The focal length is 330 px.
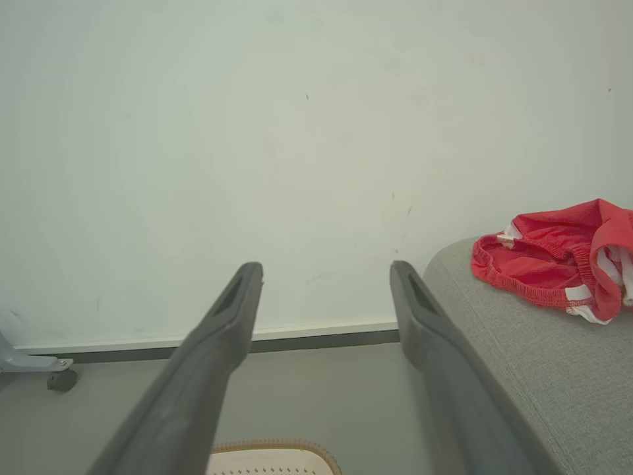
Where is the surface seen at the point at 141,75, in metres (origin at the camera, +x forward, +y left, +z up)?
(0.621, 0.322, 0.298)

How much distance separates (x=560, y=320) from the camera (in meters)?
0.30

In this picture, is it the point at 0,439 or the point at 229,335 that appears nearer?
the point at 229,335

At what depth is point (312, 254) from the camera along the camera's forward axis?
70.7 cm

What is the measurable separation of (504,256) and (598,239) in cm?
15.2

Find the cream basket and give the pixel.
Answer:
(274, 459)

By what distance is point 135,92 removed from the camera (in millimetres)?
632

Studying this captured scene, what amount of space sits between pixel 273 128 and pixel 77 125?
0.40 metres

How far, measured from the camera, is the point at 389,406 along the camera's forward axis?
2.000 feet

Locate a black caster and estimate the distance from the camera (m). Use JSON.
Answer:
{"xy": [60, 380], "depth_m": 0.779}

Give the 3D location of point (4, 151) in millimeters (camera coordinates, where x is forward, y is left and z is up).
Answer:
(701, 663, 183)

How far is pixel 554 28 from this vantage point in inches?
20.14

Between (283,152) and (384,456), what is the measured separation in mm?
590

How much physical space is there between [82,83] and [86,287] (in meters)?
0.46

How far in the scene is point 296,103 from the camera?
607mm

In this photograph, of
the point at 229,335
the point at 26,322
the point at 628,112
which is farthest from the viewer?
the point at 26,322

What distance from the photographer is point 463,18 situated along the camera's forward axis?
0.53 metres

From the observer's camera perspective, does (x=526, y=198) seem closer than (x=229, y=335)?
No

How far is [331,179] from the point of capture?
64.6 centimetres

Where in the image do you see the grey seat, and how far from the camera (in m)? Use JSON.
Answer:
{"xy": [627, 382], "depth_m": 0.223}
